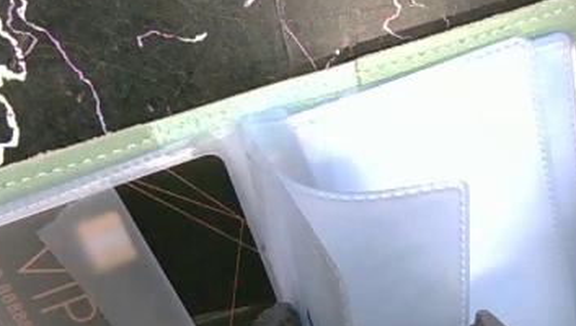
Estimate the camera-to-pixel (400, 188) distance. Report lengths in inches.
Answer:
6.0 in
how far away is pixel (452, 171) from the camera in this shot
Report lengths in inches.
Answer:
6.1 in
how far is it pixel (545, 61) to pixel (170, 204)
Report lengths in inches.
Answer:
3.4 in
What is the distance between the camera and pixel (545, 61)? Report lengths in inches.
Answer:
6.1 in
